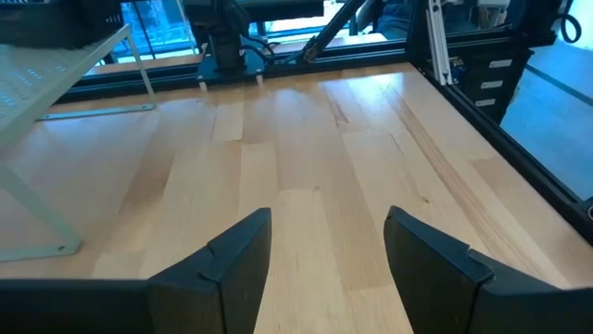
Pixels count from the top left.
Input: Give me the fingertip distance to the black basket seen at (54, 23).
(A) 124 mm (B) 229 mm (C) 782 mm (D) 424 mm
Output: D
